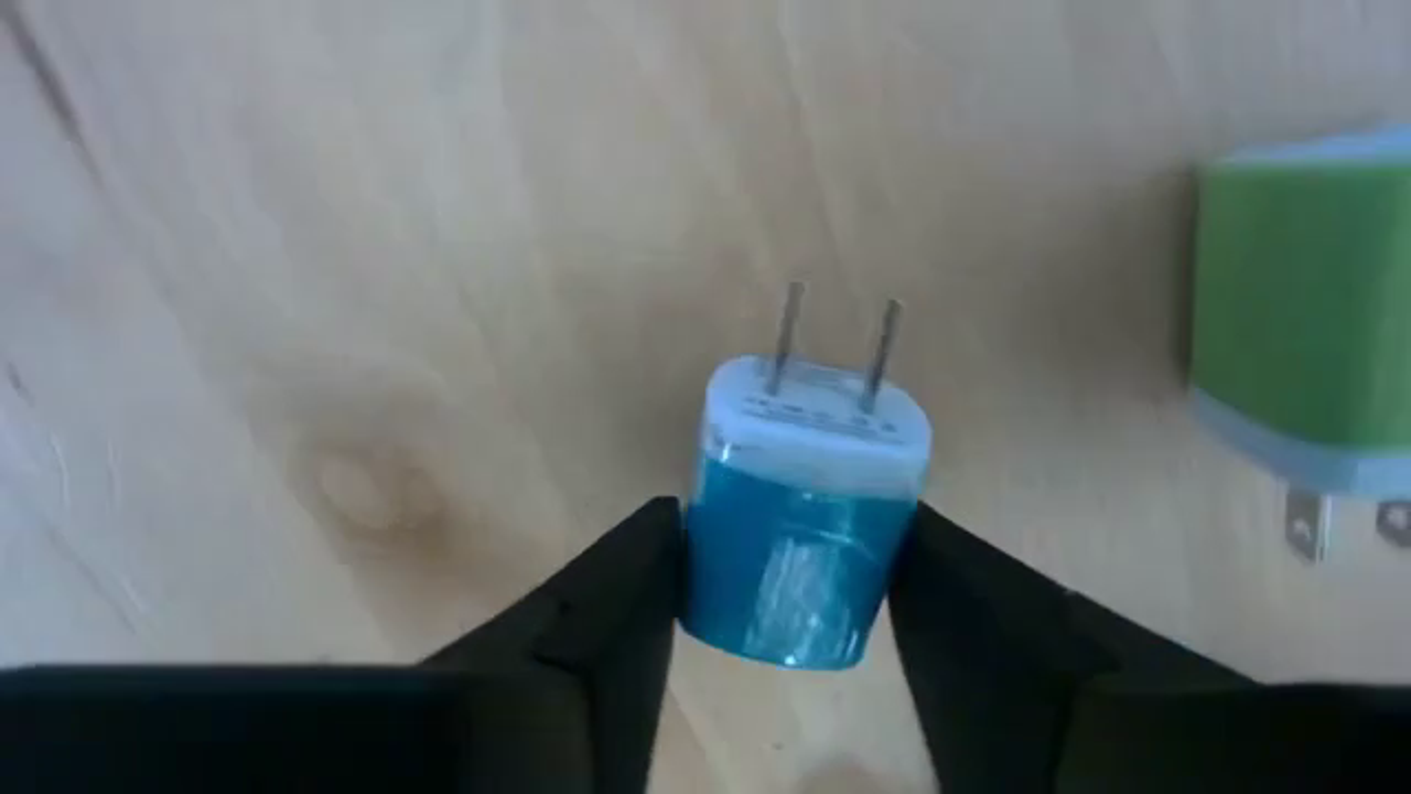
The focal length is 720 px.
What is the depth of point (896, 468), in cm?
8.7
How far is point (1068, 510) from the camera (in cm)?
11.9
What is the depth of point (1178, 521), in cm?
11.8
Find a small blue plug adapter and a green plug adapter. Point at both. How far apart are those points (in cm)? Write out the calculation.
Small blue plug adapter: at (805, 519), depth ≈ 8.8 cm
Green plug adapter: at (1312, 331), depth ≈ 8.2 cm
Difference across the image ≈ 6.2 cm
Depth difference = 8.8 − 8.2 = 0.6 cm
Straight-line distance = √(difference across the image² + depth difference²) = √(6.2² + 0.6²) = 6.2 cm
